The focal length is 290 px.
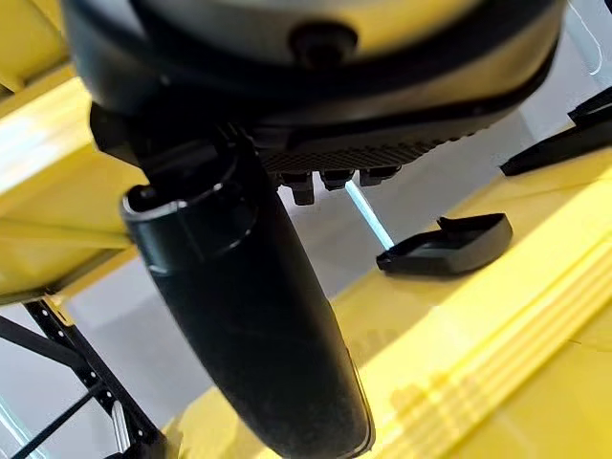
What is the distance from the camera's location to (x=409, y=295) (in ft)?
1.500

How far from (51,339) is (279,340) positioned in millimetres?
745

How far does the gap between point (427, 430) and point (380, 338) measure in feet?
0.461

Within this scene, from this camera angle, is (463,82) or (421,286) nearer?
(463,82)

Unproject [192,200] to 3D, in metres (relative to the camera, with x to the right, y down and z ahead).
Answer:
(-0.022, -0.007, 0.055)

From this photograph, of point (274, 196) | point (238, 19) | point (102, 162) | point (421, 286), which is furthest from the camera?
point (421, 286)

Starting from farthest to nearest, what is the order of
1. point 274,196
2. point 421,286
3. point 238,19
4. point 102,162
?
point 421,286 > point 102,162 > point 274,196 > point 238,19

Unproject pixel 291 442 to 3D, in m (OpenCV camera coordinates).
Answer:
(-0.004, 0.056, 0.080)

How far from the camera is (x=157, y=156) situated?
58mm

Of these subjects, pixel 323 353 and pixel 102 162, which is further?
pixel 102 162

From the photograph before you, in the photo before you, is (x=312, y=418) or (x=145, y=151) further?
(x=312, y=418)

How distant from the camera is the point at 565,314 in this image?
11.38 inches

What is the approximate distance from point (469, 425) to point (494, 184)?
0.584 m

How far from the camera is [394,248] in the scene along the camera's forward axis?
2.042 feet

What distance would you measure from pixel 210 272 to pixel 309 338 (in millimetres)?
29

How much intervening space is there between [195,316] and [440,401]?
285mm

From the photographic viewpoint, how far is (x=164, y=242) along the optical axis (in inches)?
2.25

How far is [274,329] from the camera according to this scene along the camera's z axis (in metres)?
0.067

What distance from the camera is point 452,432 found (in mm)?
269

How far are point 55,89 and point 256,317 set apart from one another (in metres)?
0.294

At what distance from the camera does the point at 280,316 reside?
6.6 centimetres

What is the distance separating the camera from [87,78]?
0.172 ft

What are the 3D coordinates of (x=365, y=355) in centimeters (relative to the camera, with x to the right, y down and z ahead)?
(7.8, 15.5, 38.8)
